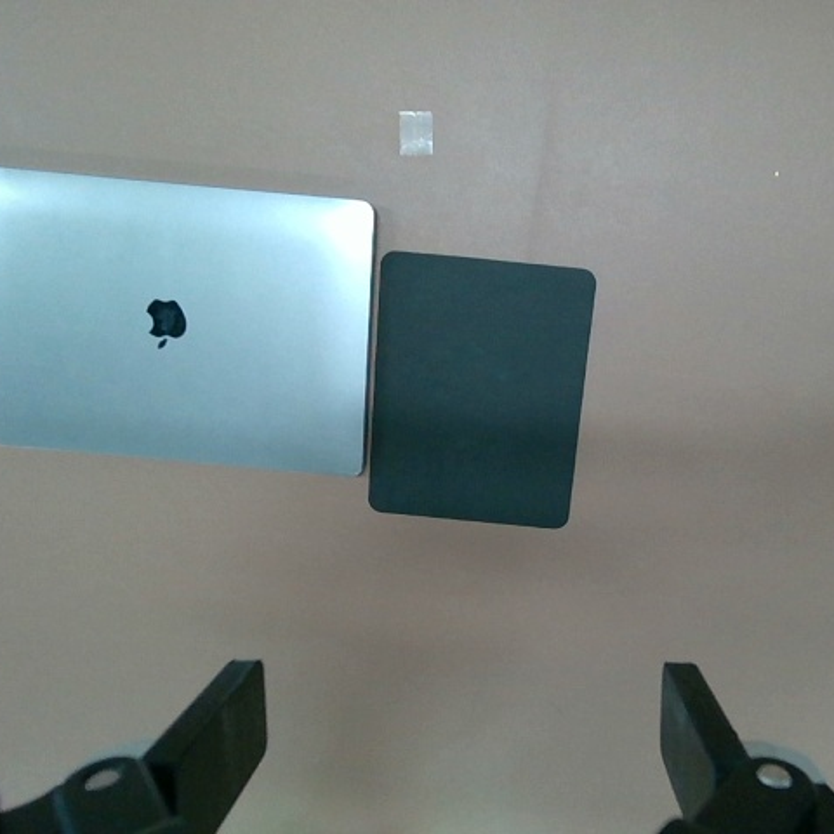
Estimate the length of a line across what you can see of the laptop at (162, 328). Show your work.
Real size: about 21.0 cm
Edges: (151, 458), (176, 184)
Size in the image = sqrt((176 - 151)^2 + (458 - 184)^2) = 275 px
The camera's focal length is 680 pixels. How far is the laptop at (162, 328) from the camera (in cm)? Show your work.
Depth = focal length * real size / size in the image = 680 * 21.0 / 275 = 51.9 cm
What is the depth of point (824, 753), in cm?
59.3
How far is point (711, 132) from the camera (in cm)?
48.1
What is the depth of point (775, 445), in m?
0.532
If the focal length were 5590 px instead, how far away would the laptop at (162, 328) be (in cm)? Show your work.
Depth = focal length * real size / size in the image = 5590 * 21.0 / 275 = 426.9 cm
